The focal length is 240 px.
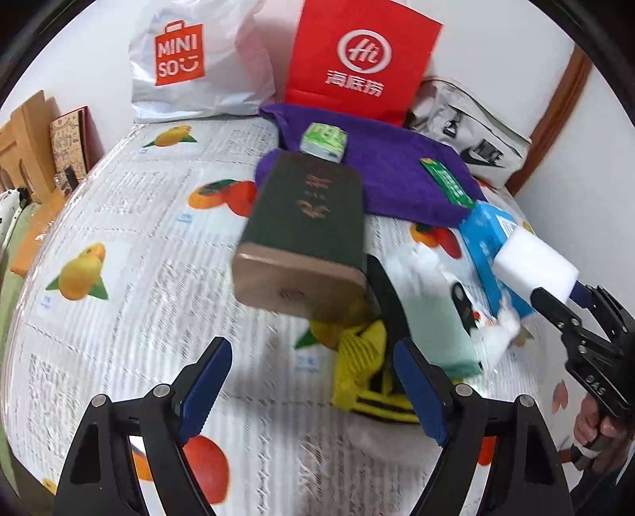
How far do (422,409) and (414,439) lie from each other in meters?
0.112

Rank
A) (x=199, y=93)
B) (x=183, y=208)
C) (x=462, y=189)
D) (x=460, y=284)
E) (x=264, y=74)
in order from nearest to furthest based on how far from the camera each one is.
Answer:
(x=460, y=284), (x=183, y=208), (x=199, y=93), (x=264, y=74), (x=462, y=189)

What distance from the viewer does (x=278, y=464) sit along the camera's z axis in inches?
4.82

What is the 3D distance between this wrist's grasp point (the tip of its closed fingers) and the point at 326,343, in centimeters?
4.9

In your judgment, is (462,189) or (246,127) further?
(462,189)

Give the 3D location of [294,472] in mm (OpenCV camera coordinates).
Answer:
(-13, 129, 122)

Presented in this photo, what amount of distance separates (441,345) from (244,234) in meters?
0.153

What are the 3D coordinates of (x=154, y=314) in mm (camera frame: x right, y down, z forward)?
(-119, 29, 154)

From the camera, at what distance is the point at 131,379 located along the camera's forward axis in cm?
12.5

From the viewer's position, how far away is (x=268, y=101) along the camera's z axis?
0.340 m

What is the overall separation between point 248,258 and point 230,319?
0.062 m

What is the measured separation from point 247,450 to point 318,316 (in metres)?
0.109

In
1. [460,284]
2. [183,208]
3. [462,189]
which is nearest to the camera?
[460,284]

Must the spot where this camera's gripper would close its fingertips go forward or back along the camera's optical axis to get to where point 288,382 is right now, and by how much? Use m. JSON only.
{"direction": "forward", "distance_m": 0.024}

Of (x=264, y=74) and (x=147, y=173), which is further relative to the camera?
(x=264, y=74)

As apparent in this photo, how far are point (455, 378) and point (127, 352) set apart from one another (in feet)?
0.776

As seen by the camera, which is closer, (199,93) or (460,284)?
(460,284)

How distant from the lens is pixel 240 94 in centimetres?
28.7

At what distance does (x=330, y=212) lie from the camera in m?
0.159

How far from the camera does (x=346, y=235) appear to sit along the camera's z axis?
151mm

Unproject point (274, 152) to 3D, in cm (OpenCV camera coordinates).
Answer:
(-4.0, -12.5, 22.4)

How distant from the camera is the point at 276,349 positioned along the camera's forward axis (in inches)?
6.50

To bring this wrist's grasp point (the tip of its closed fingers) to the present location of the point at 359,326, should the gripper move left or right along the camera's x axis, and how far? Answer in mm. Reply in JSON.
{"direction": "right", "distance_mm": 35}

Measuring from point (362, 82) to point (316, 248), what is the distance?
365mm

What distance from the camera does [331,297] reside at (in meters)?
0.152

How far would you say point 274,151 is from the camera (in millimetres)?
225

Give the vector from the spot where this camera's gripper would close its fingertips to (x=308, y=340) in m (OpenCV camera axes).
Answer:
(-0.003, 0.013, 0.043)
